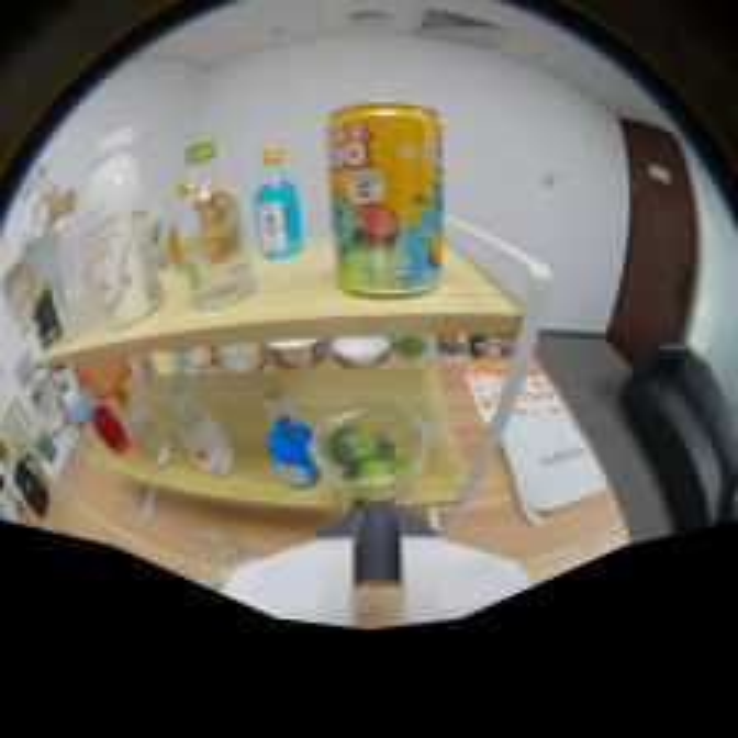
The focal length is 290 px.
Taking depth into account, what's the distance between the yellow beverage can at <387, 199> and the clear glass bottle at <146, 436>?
roughly 29.2cm
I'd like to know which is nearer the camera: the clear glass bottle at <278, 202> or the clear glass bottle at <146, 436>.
the clear glass bottle at <278, 202>
